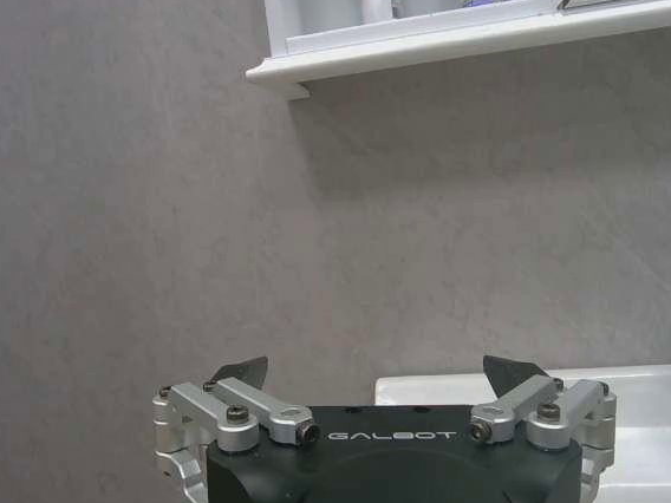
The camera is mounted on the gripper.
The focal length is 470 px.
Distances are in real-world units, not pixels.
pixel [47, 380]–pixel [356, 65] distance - 26 inches
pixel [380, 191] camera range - 22 inches
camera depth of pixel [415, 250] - 22 inches
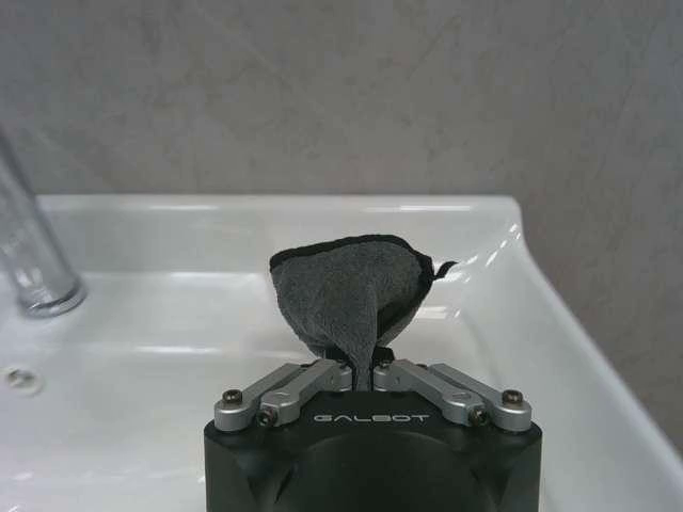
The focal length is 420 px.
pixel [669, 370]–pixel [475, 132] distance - 16 inches
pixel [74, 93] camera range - 12 inches
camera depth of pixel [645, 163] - 14 inches
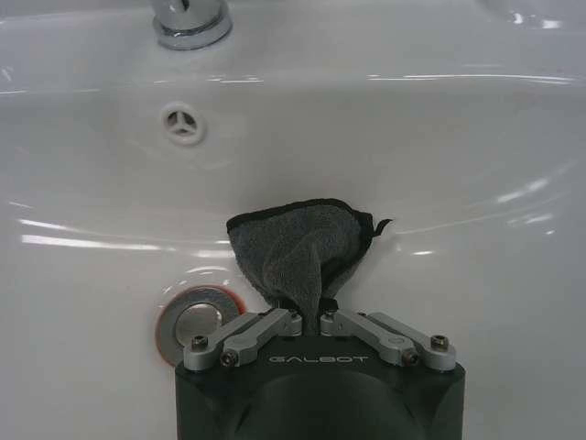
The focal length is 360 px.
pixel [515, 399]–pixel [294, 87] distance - 9 inches
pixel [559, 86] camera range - 7 inches
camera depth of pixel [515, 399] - 8 inches
